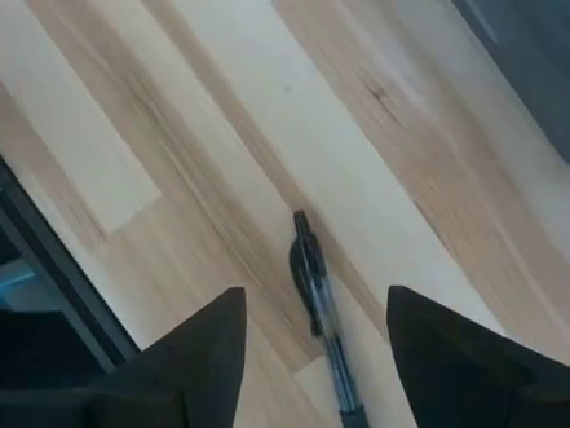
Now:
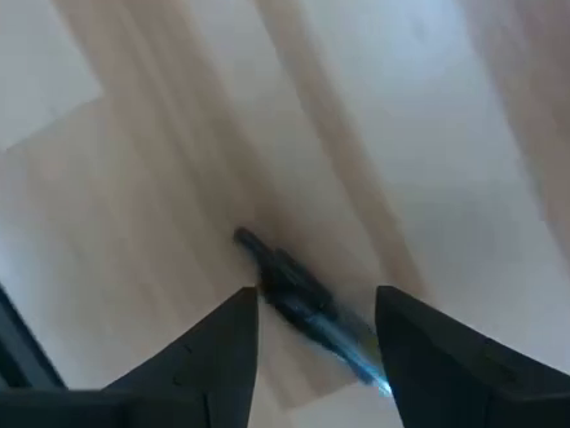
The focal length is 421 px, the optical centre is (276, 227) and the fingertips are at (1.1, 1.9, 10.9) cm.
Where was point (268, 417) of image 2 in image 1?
[282, 378]
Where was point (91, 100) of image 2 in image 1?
[155, 198]
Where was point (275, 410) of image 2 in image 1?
[286, 372]
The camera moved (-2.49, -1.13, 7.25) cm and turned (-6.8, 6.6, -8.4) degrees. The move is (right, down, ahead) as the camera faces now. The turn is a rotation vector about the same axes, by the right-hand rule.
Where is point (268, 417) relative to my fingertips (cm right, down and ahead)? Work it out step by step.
Same point in image 1: (282, 378)
Lens distortion: small
With the camera's turn undone = (282, 378) rotated by (6.8, -6.6, 8.4) degrees = (216, 321)
Disparity in y = 321 - 417 = -96 px
Pixels from centre = 321 - 227 = 94 px
Depth = (focal length · move down - pixels from centre · move ahead) / disparity = (421 · (-1.13) - 94 · 7.25) / (-96) = (-475.73 - 681.5) / (-96) = -1157.23 / (-96) = 12.1 cm
Right of the camera = (x - centre x) · depth / focal length = (268 - 276) · 12.1 / 421 = -0.2 cm
Down from the camera = (y - centre y) · depth / focal length = (417 - 227) · 12.1 / 421 = 5.5 cm
Offset = (right, down, depth) - fingertips = (-0.2, 5.5, 12.1) - (1.1, 1.9, 10.9) = (-1.3, 3.6, 1.2) cm
Between the fingers? no
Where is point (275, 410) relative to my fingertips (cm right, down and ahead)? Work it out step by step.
Same point in image 1: (286, 372)
Lens distortion: small
With the camera's turn undone = (286, 372) rotated by (6.8, -6.6, 8.4) degrees = (221, 315)
Disparity in y = 315 - 410 = -95 px
Pixels from centre = 315 - 227 = 88 px
Depth = (focal length · move down - pixels from centre · move ahead) / disparity = (421 · (-1.13) - 88 · 7.25) / (-95) = (-475.73 - 638) / (-95) = -1113.73 / (-95) = 11.7 cm
Right of the camera = (x - centre x) · depth / focal length = (275 - 276) · 11.7 / 421 = 0.0 cm
Down from the camera = (y - centre y) · depth / focal length = (410 - 227) · 11.7 / 421 = 5.1 cm
Offset = (right, down, depth) - fingertips = (0.0, 5.1, 11.7) - (1.1, 1.9, 10.9) = (-1.1, 3.2, 0.8) cm
Between the fingers? no
